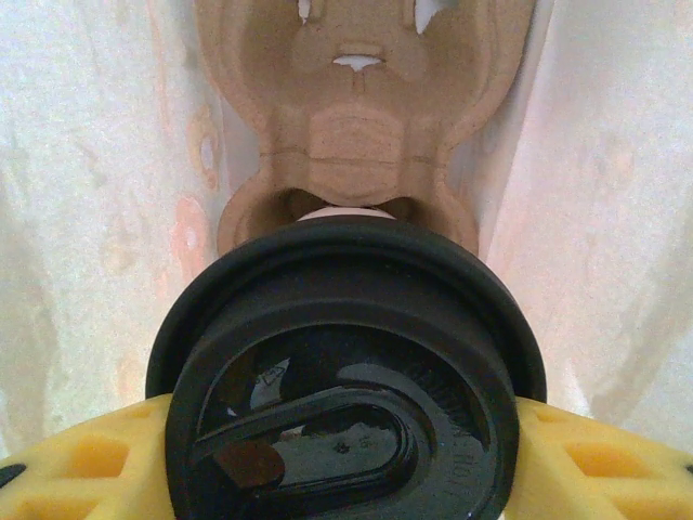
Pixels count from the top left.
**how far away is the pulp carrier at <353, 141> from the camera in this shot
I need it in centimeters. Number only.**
15.6

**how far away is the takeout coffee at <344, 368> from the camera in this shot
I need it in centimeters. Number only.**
7.5

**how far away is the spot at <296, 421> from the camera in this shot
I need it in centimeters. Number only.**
7.8

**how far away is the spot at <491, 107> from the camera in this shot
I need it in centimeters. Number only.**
14.8

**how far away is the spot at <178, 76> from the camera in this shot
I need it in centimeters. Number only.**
14.0

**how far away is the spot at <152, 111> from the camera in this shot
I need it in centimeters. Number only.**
12.3

